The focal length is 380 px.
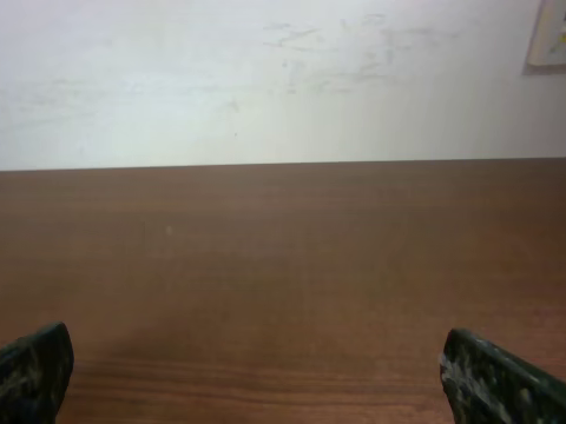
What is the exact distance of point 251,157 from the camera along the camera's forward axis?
2.054ft

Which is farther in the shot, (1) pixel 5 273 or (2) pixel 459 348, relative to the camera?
(1) pixel 5 273

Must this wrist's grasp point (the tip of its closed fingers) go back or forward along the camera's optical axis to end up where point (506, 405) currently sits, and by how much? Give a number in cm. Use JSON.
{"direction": "back", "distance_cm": 2.0}

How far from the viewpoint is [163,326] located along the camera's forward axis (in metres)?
0.327

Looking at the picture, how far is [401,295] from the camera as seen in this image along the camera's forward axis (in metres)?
0.357

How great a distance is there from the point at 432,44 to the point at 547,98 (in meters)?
0.193

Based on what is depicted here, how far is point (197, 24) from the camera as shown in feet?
1.734

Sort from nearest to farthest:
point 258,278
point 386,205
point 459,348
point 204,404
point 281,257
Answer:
point 459,348 → point 204,404 → point 258,278 → point 281,257 → point 386,205

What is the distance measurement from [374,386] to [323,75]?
1.415 feet

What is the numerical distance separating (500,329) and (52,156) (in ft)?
2.224

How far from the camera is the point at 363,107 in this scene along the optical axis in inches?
22.98

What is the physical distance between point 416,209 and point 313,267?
0.587 feet

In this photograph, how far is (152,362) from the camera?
0.295 meters

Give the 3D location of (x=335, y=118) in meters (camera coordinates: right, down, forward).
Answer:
(0.080, -0.144, 0.592)

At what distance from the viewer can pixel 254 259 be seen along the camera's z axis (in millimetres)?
408

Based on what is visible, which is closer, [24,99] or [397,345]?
[397,345]

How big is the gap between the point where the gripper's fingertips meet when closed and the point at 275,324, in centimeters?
24.2

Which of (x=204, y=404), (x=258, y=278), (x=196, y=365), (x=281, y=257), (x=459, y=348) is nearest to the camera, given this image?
(x=459, y=348)

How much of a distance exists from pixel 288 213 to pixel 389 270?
0.501 feet

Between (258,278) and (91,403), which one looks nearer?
(91,403)

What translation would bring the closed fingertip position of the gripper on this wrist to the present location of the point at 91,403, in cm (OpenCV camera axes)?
(-13.1, 10.3, 17.0)

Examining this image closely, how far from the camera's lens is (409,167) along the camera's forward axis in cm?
60.3

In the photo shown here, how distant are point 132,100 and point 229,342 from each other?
1.422 ft

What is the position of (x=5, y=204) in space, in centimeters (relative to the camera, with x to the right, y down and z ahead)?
(-40.9, -1.1, 53.6)

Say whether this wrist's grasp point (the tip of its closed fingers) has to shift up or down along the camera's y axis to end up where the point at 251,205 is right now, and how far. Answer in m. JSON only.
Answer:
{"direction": "up", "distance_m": 0.043}

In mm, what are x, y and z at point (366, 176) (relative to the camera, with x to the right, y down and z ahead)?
(123, -54, 578)

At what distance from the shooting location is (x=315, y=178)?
57.9 cm
